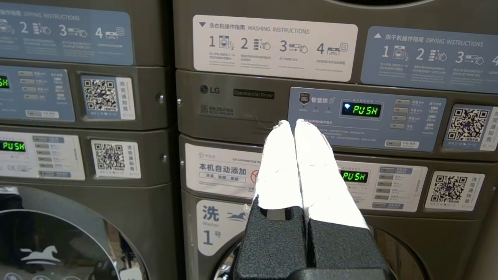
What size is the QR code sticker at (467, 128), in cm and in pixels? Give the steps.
Physical size ≈ 6.2 cm
Endpoints: (466, 141), (469, 108)
Size in pixels = √((469 - 466)² + (141 - 108)²) = 33 px
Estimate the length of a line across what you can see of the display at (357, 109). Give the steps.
Physical size ≈ 6.9 cm
Endpoints: (342, 108), (380, 111)
Size in pixels = √((380 - 342)² + (111 - 108)²) = 38 px
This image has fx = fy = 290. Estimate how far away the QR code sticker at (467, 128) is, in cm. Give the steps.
Depth = focal length × physical size / size in pixels = 290 × 6.2 / 33 = 54.5 cm
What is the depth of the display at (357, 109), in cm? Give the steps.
Depth = focal length × physical size / size in pixels = 290 × 6.9 / 38 = 52.7 cm
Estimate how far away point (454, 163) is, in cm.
56.7
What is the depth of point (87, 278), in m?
0.743
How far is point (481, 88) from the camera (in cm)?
51.3
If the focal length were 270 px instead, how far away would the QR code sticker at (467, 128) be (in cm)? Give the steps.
Depth = focal length × physical size / size in pixels = 270 × 6.2 / 33 = 50.7 cm
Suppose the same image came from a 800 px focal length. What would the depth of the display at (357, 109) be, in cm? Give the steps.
Depth = focal length × physical size / size in pixels = 800 × 6.9 / 38 = 145.3 cm
